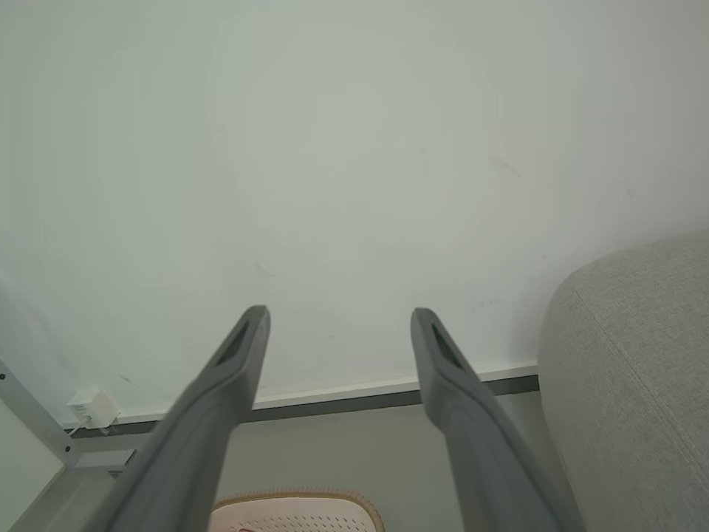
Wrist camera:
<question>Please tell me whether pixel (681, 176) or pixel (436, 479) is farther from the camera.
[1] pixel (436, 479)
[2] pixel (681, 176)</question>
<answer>1</answer>
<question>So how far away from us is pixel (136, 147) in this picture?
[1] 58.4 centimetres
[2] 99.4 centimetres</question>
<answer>1</answer>
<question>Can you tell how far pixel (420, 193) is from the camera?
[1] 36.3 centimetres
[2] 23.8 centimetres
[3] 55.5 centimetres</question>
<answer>3</answer>
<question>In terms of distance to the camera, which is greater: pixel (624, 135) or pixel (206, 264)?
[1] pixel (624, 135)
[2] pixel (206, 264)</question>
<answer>2</answer>
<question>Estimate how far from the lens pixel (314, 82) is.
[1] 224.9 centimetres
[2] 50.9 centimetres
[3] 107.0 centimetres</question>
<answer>2</answer>
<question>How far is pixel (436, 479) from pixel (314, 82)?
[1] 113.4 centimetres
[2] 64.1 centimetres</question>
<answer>2</answer>
